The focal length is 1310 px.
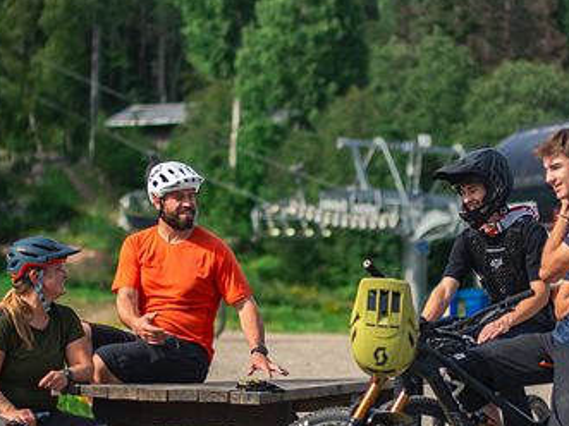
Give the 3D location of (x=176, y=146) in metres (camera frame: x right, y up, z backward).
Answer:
(-5.52, 3.37, -67.60)

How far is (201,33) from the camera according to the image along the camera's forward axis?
77.1 m

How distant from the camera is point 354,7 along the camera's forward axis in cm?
6938

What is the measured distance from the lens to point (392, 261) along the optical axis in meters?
55.9

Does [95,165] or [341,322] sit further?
[95,165]

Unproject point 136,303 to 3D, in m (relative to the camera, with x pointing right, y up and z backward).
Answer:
(-0.84, -0.51, -7.44)

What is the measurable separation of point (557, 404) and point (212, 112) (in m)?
64.0

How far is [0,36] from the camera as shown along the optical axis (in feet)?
174

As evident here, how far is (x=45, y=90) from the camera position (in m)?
73.2

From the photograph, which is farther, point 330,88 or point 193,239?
point 330,88

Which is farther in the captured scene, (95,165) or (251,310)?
(95,165)

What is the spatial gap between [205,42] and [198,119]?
9.45 metres

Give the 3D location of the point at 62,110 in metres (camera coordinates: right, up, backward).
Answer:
(-11.98, 5.51, -72.00)

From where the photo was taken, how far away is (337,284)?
183 feet

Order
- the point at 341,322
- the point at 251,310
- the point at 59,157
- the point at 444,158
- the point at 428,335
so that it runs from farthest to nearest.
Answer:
the point at 59,157, the point at 444,158, the point at 341,322, the point at 251,310, the point at 428,335

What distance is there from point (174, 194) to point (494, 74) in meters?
56.8

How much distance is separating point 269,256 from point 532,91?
48.3 feet

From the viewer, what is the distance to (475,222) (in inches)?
272

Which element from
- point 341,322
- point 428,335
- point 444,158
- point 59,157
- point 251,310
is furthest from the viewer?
point 59,157

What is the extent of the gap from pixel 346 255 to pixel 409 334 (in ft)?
164

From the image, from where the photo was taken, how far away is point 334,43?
223ft

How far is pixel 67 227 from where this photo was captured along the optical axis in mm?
62399

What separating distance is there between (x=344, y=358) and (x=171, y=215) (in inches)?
535
